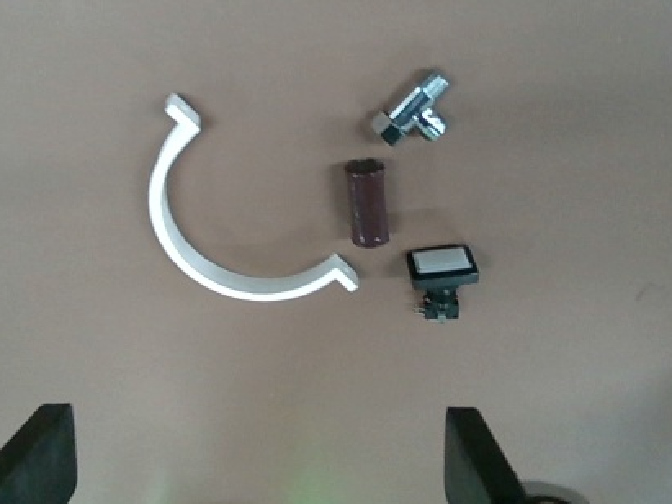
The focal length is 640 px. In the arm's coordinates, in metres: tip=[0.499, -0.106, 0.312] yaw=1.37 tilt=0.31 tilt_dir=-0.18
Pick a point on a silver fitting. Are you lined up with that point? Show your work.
Silver fitting: pixel (412, 113)
Spot straight below the gripper: (279, 120)
Gap right in the picture ≈ 0.093 m
Gap up in the picture ≈ 0.007 m
Picture right, in the arm's axes = (cos(yaw), sin(yaw)) = (cos(1.37), sin(1.37)) = (0.199, 0.980)
Picture up, in the arm's axes = (-sin(yaw), cos(yaw)) = (-0.980, 0.199)
Move = gap right * picture right + gap up * picture up = 0.093 * (0.199, 0.980) + 0.007 * (-0.980, 0.199) = (0.012, 0.093) m
Goal = tip + move = (0.499, -0.106) + (0.012, 0.093) = (0.511, -0.013) m
Distance to move = sqrt(0.012^2 + 0.093^2) = 0.094 m
Lined up (within 0.02 m)? 0.094 >= 0.02, so no
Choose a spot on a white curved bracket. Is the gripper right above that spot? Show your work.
White curved bracket: pixel (246, 287)
Spot straight below the gripper: (279, 120)
Gap right in the picture ≈ -0.031 m
Gap up in the picture ≈ -0.132 m
Picture right, in the arm's axes = (cos(yaw), sin(yaw)) = (cos(1.37), sin(1.37)) = (0.199, 0.980)
Picture up, in the arm's axes = (-sin(yaw), cos(yaw)) = (-0.980, 0.199)
Move = gap right * picture right + gap up * picture up = -0.031 * (0.199, 0.980) + (-0.132) * (-0.980, 0.199) = (0.123, -0.057) m
Goal = tip + move = (0.499, -0.106) + (0.123, -0.057) = (0.622, -0.163) m
Distance to move = sqrt(0.123^2 + (-0.057)^2) = 0.136 m
Lined up (within 0.02 m)? 0.136 >= 0.02, so no
